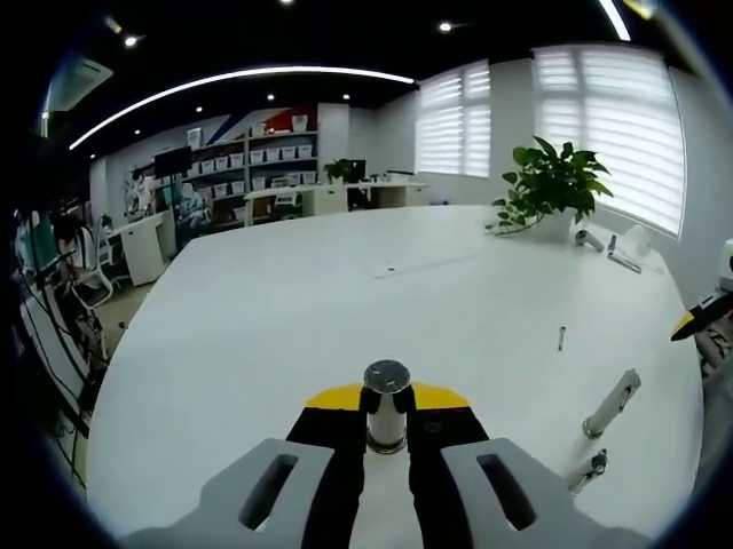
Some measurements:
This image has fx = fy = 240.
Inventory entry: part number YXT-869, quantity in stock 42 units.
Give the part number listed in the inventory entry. YXT-869
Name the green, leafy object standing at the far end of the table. A potted plant.
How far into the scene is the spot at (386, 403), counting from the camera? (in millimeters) 96mm
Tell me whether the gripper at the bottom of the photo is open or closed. The gripper is closed around a cylindrical object.
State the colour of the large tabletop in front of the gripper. The large tabletop is white.
